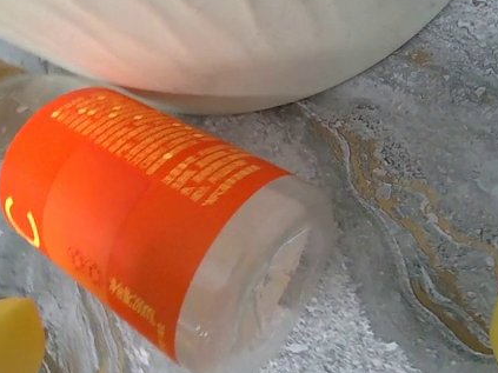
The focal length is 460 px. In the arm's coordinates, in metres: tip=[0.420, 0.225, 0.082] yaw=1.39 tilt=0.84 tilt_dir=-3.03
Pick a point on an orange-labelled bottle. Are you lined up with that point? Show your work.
Orange-labelled bottle: at (137, 213)
Going straight down, the gripper lands at: (326, 313)
Error right in the image: about -0.032 m
Error up in the image: about 0.024 m
Image right, in the arm's axes = (cos(yaw), sin(yaw)) = (cos(1.39), sin(1.39)) = (0.180, 0.984)
Image up, in the arm's axes = (-sin(yaw), cos(yaw)) = (-0.984, 0.180)
Move = error right * image right + error up * image up = -0.032 * (0.180, 0.984) + 0.024 * (-0.984, 0.180) = (-0.029, -0.027) m
Goal = tip + move = (0.420, 0.225) + (-0.029, -0.027) = (0.391, 0.198) m
Length of the move = sqrt((-0.029)^2 + (-0.027)^2) = 0.040 m
Lined up (within 0.02 m)? 0.040 >= 0.02, so no
